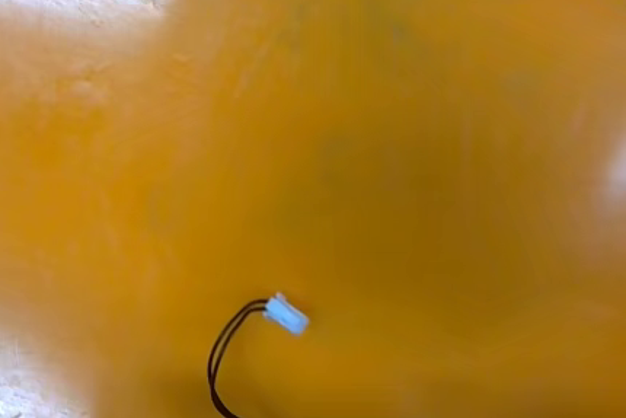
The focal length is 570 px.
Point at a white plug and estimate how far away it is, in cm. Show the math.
Location: (284, 315)
Edges: (268, 302), (303, 331)
Apparent size = sqrt((303 - 268)^2 + (331 - 302)^2) = 45 px
Physical size: about 1.0 cm
Depth = focal length * physical size / apparent size = 570 * 1.0 / 45 = 12.7 cm
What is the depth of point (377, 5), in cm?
11.2
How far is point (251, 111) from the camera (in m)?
0.116
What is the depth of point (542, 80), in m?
0.116
